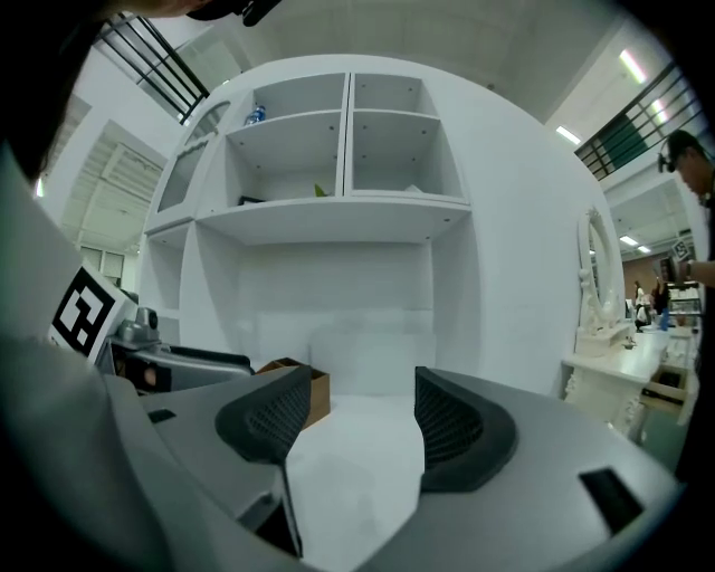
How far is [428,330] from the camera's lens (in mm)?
549

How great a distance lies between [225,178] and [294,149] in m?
0.254

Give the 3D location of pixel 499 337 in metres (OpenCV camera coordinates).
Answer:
(0.322, 0.122, 0.312)

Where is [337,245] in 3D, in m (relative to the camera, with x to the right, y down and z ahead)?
(-0.076, -0.141, 0.591)

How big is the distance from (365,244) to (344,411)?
53.1 centimetres

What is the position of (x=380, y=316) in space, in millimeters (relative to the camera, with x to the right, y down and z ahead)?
(72, 109, 565)

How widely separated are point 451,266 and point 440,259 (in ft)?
0.233

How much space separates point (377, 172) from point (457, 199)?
39.0 centimetres

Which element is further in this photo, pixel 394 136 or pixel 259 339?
pixel 259 339

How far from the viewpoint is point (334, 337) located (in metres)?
0.515

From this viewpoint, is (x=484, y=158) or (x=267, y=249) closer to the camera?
(x=484, y=158)

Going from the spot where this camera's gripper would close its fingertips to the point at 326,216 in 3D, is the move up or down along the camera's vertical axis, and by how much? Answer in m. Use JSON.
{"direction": "up", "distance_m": 0.217}

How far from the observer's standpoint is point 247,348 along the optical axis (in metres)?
0.578

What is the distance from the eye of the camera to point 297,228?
44.7cm

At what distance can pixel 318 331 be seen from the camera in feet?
1.874

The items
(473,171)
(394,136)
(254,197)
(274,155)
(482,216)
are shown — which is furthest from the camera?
(254,197)

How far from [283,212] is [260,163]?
40.3 cm

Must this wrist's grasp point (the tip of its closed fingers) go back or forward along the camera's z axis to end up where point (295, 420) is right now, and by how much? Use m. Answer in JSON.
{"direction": "back", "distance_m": 0.036}

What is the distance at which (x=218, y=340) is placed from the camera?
42.0cm

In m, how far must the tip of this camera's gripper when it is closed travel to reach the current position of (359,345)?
0.424

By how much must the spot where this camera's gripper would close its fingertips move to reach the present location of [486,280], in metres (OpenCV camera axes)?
(0.276, -0.061, 0.201)

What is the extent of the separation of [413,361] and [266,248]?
669mm

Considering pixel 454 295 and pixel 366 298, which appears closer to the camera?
pixel 454 295

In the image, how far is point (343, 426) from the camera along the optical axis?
0.338 metres

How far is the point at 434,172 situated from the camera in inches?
17.63

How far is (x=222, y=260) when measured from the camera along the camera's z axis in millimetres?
448

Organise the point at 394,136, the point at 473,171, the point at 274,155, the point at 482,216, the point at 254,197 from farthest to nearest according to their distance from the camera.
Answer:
the point at 254,197, the point at 274,155, the point at 394,136, the point at 473,171, the point at 482,216
